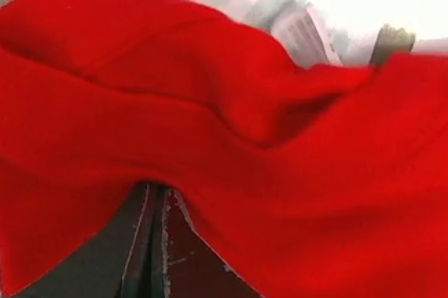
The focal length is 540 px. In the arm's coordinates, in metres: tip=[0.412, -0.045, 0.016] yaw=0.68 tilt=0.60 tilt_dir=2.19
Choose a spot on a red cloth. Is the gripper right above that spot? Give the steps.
Red cloth: pixel (444, 180)
Going straight down, the gripper lands at: (156, 192)
Error right in the image ≈ 0.081 m
Error up in the image ≈ 0.005 m
Image right, in the arm's axes = (cos(yaw), sin(yaw)) = (cos(0.68), sin(0.68)) = (0.778, 0.629)
Image up, in the arm's axes = (-sin(yaw), cos(yaw)) = (-0.629, 0.778)
Move = error right × image right + error up × image up = 0.081 × (0.778, 0.629) + 0.005 × (-0.629, 0.778) = (0.060, 0.055) m
Target = tip + move = (0.412, -0.045) + (0.060, 0.055) = (0.472, 0.010) m
Distance to move = √(0.060² + 0.055²) = 0.081 m
Lined up (within 0.02 m)? 0.081 ≥ 0.02, so no
